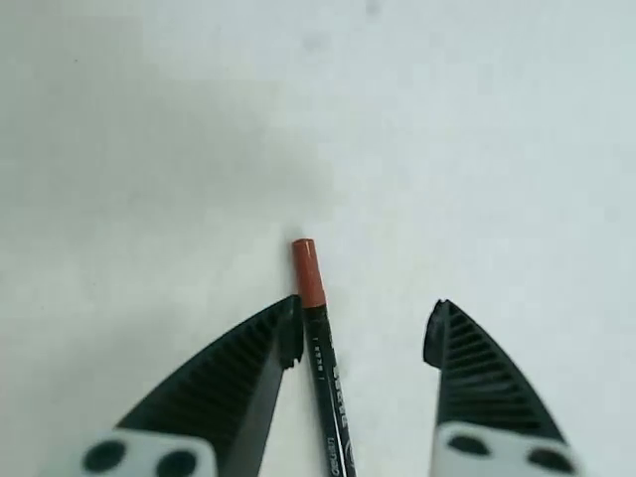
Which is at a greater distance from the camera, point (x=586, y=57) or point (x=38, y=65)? Point (x=586, y=57).
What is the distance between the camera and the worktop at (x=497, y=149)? 0.209 m.
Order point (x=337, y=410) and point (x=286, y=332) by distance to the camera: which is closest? Point (x=286, y=332).
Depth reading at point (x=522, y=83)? 0.213 m.
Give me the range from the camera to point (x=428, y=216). 0.202 m.
